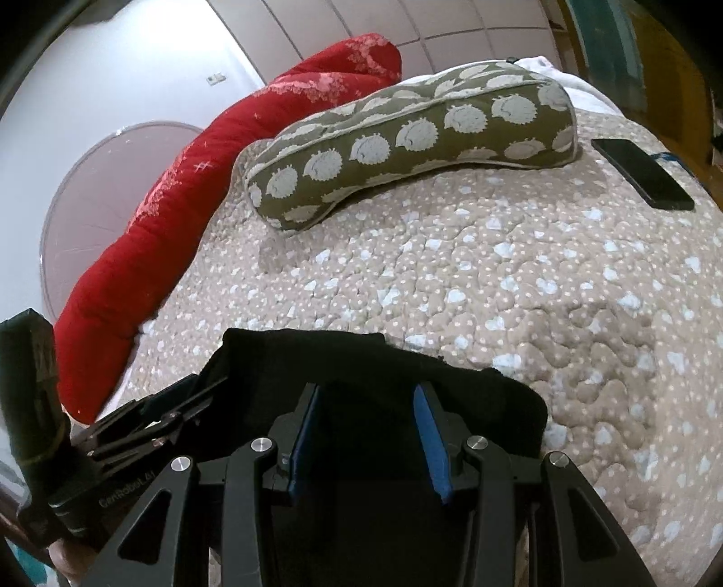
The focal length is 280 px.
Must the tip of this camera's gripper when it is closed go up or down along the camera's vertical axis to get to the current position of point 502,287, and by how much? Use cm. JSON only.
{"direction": "up", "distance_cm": 5.8}

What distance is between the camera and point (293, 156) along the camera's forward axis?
0.255 m

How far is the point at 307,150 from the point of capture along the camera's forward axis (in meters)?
0.250

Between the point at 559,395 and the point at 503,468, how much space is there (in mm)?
80

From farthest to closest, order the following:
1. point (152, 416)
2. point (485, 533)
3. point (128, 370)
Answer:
point (128, 370) > point (152, 416) > point (485, 533)

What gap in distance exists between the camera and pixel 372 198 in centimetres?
30.0

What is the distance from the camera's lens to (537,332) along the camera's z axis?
13.8cm

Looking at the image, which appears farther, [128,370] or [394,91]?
[128,370]

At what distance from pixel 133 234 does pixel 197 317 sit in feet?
0.842

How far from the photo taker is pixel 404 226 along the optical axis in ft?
0.808

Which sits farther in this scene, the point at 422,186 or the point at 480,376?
the point at 422,186

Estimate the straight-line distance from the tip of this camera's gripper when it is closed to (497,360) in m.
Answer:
0.076

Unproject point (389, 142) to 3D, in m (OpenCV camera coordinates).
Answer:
(0.025, -0.171, 0.229)

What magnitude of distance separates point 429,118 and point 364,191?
129mm

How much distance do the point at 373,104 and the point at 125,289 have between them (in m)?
0.506

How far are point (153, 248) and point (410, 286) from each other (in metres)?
0.470

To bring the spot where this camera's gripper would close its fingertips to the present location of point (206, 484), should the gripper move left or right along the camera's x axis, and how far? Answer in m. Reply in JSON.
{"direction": "left", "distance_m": 0.046}

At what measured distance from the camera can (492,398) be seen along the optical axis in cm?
11.9

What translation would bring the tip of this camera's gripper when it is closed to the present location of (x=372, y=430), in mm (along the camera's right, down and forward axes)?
(3, 19, 3)

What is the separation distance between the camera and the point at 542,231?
17.6 cm

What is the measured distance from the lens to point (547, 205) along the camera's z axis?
18.7 centimetres

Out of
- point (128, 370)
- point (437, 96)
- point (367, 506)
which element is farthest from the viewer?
point (128, 370)

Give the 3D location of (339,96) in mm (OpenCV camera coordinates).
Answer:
(-69, -653, 616)

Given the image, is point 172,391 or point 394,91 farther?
point 394,91

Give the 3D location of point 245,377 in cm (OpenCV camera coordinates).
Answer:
(-7.6, 3.7, 16.7)

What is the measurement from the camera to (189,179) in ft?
1.341

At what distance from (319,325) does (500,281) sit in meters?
0.139
